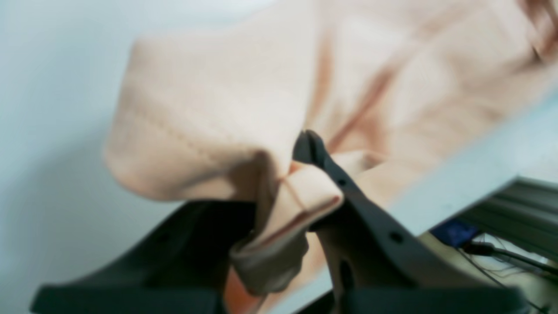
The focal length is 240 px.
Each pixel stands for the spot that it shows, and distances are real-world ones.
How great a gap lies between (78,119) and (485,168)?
1.168 feet

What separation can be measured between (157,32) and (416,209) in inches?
10.29

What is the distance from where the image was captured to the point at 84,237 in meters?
0.180

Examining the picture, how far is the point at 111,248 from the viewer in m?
0.184

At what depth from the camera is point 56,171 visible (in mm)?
172

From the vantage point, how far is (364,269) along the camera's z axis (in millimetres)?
66

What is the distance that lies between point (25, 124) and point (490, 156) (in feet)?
1.292

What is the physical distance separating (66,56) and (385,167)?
25.3 cm

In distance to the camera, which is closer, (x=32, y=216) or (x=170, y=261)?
(x=170, y=261)

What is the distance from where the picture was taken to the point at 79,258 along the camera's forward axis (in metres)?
0.182

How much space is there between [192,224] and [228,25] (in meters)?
0.156

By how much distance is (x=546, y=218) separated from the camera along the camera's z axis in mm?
228

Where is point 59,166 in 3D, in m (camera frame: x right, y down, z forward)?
(-0.165, 0.005, 0.172)

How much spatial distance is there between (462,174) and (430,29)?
137mm

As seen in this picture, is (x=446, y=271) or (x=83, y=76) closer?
(x=446, y=271)

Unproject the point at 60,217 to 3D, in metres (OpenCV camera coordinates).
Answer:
(-0.169, 0.044, 0.177)

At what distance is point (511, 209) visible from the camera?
25.2 cm

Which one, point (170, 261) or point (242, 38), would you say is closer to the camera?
point (170, 261)

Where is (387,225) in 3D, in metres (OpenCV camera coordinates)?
(0.029, 0.019, 0.067)

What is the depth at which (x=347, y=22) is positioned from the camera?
181 millimetres

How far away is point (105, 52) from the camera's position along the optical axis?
6.55 inches
